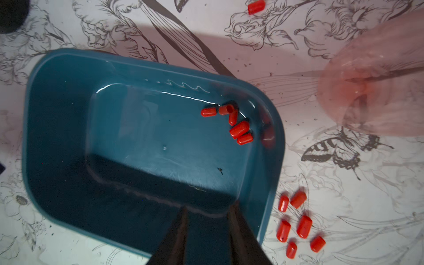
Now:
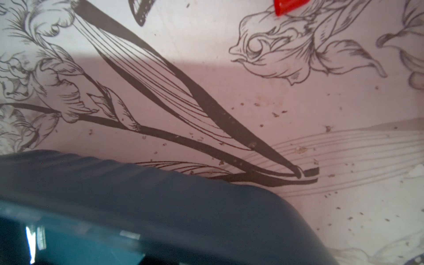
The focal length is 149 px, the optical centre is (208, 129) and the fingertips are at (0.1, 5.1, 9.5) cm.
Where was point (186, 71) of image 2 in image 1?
[201, 39]
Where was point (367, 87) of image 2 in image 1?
[289, 54]
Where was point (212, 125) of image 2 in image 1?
[212, 69]
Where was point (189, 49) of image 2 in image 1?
[203, 27]
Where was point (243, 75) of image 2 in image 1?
[230, 43]
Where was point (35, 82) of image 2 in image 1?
[110, 37]
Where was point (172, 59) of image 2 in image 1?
[194, 31]
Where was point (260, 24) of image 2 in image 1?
[241, 18]
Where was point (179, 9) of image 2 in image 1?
[201, 5]
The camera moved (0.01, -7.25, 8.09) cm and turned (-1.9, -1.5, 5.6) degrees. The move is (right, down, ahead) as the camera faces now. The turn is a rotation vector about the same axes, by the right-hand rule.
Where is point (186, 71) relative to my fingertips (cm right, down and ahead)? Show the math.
In image 1: (201, 39)
Lens distortion: small, but non-square pixels can throw off triangulation
Depth by eye ≈ 9.7 cm
Right of the camera ≈ -1.4 cm
Down from the camera ≈ -3.5 cm
Offset = (right, down, depth) - fingertips = (-1.4, -3.5, 9.7) - (0.1, 5.1, 9.5) = (-1.5, -8.6, 0.2) cm
Between the fingers? no
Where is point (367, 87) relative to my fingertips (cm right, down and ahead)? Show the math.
In image 1: (289, 54)
Lens distortion: small
With the camera's turn undone = (289, 54) rotated by (1.9, 1.5, -5.6) degrees = (287, 39)
Disparity in x = 287 - 367 = -80 px
Pixels from centre = 287 - 208 = 79 px
Depth = (focal length · move right - pixels from centre · move ahead) / disparity = (149 · 0.01 - 79 · 8.09) / (-80) = (1.49 - 639.11) / (-80) = -637.62 / (-80) = 8.0 cm
Right of the camera ≈ 8.6 cm
Down from the camera ≈ -2.1 cm
Offset = (right, down, depth) - fingertips = (8.6, -2.1, 8.0) - (0.1, 5.1, 9.5) = (8.5, -7.2, -1.5) cm
Between the fingers? no
